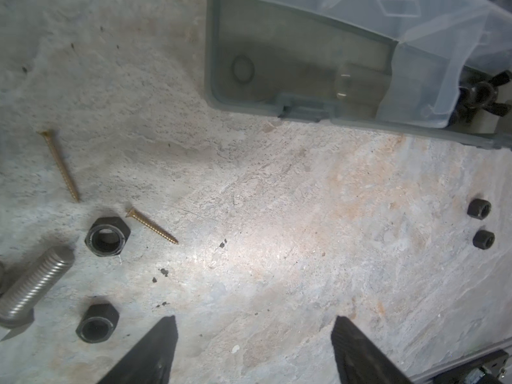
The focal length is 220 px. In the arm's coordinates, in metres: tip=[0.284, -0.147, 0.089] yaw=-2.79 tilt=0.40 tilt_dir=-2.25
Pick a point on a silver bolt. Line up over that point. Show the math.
Silver bolt: at (22, 297)
Going straight down, the gripper lands at: (215, 244)
Offset right in the image ≈ -0.112 m
Offset up in the image ≈ -0.006 m
Image right, in the arm's axes = (cos(yaw), sin(yaw)) = (cos(-2.79), sin(-2.79)) = (-0.939, -0.344)
Image up, in the arm's axes = (-sin(yaw), cos(yaw)) = (0.344, -0.939)
Move = offset right × image right + offset up × image up = -0.112 × (-0.939, -0.344) + (-0.006) × (0.344, -0.939) = (0.103, 0.044) m
Target = tip + move = (0.284, -0.147) + (0.103, 0.044) = (0.387, -0.103) m
Length of the move = √(0.103² + 0.044²) = 0.112 m
Lined up before the move (within 0.02 m)? 0.112 ≥ 0.02, so no
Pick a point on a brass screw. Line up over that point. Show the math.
Brass screw: at (45, 133)
Going straight down, the gripper lands at: (215, 244)
Offset right in the image ≈ -0.088 m
Offset up in the image ≈ 0.076 m
Image right, in the arm's axes = (cos(yaw), sin(yaw)) = (cos(-2.79), sin(-2.79)) = (-0.939, -0.344)
Image up, in the arm's axes = (-sin(yaw), cos(yaw)) = (0.344, -0.939)
Move = offset right × image right + offset up × image up = -0.088 × (-0.939, -0.344) + 0.076 × (0.344, -0.939) = (0.109, -0.041) m
Target = tip + move = (0.284, -0.147) + (0.109, -0.041) = (0.393, -0.188) m
Length of the move = √(0.109² + (-0.041)²) = 0.116 m
Lined up before the move (within 0.02 m)? 0.116 ≥ 0.02, so no
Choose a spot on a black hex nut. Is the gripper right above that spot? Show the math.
Black hex nut: at (99, 321)
Going straight down, the gripper lands at: (215, 244)
Offset right in the image ≈ -0.080 m
Offset up in the image ≈ -0.036 m
Image right, in the arm's axes = (cos(yaw), sin(yaw)) = (cos(-2.79), sin(-2.79)) = (-0.939, -0.344)
Image up, in the arm's axes = (-sin(yaw), cos(yaw)) = (0.344, -0.939)
Move = offset right × image right + offset up × image up = -0.080 × (-0.939, -0.344) + (-0.036) × (0.344, -0.939) = (0.063, 0.061) m
Target = tip + move = (0.284, -0.147) + (0.063, 0.061) = (0.347, -0.086) m
Length of the move = √(0.063² + 0.061²) = 0.088 m
Lined up (within 0.02 m)? 0.088 ≥ 0.02, so no
